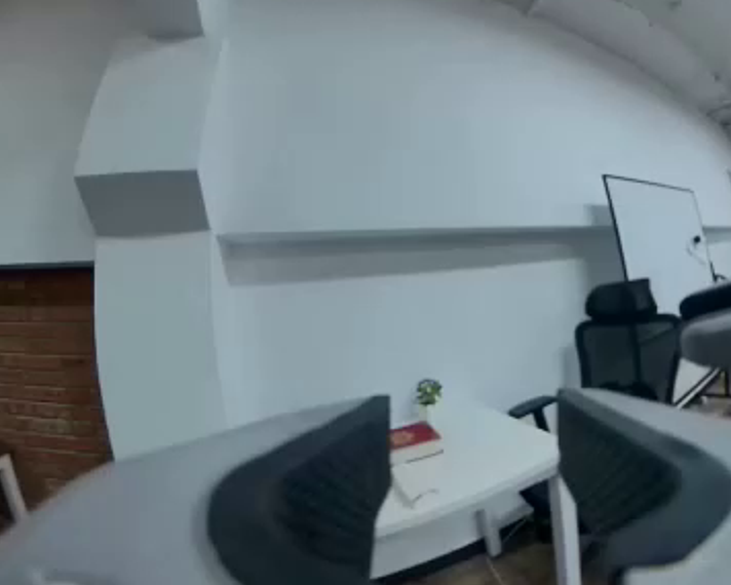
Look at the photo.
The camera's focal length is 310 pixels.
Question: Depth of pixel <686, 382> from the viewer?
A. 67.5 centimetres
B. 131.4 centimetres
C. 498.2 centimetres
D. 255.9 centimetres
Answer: B. 131.4 centimetres

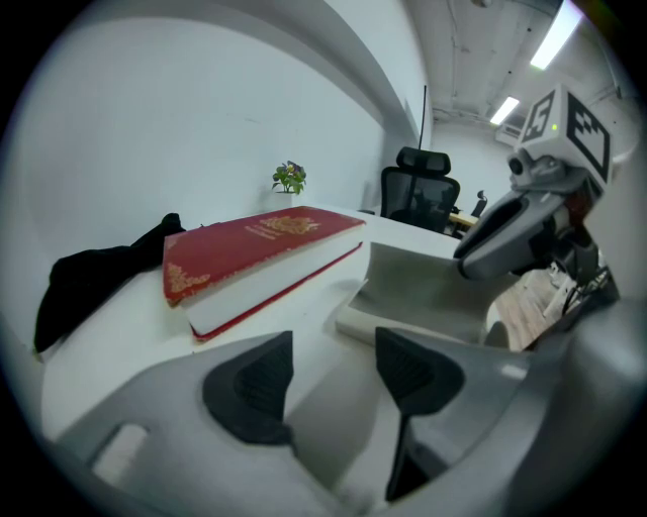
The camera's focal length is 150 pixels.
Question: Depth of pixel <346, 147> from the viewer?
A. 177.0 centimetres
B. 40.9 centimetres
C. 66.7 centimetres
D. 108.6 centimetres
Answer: C. 66.7 centimetres

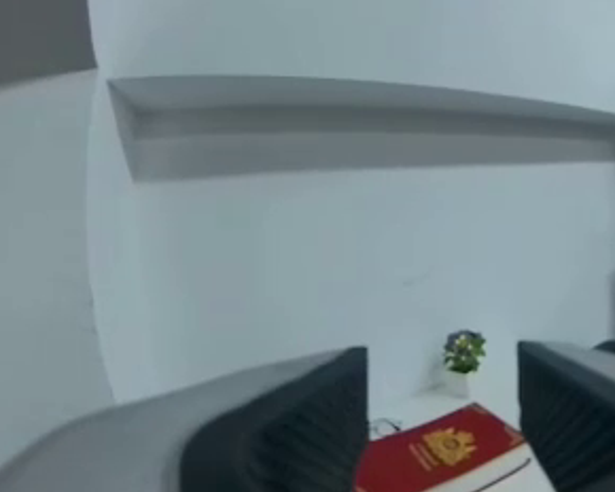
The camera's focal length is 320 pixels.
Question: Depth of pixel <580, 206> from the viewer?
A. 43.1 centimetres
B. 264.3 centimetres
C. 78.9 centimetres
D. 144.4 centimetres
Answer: C. 78.9 centimetres

